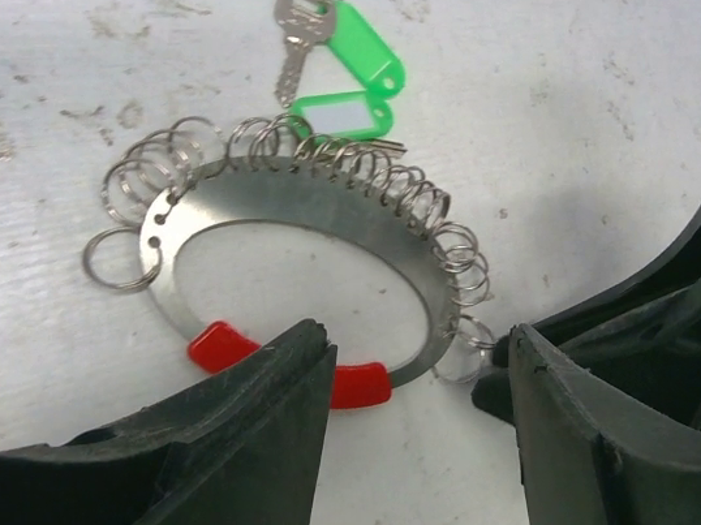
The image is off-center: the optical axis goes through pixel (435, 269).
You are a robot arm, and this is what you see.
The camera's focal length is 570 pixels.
[request] What are the camera-frame x, y, z coordinates of the green tag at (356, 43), in cm? The axes are x right, y down, z forward.
[reply] [-3.5, -9.9, 24.7]
[request] Report the vector from the camera to the curved red segment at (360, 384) as three numbers in cm, with axes x right, y down, z forward.
[reply] [-3.1, 4.7, 22.7]
